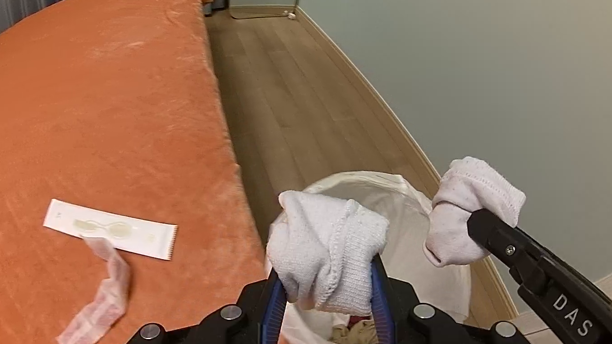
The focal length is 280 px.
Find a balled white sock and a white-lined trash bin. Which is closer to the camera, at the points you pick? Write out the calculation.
Balled white sock: at (325, 250), depth ≈ 10.4 cm
White-lined trash bin: at (415, 206), depth ≈ 37.7 cm
Compare the depths: 10.4 < 37.7
Closer: balled white sock
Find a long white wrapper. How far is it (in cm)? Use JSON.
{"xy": [108, 227], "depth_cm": 26.0}
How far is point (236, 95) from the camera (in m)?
1.138
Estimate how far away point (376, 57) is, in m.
1.198
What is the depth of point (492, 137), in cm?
80.0
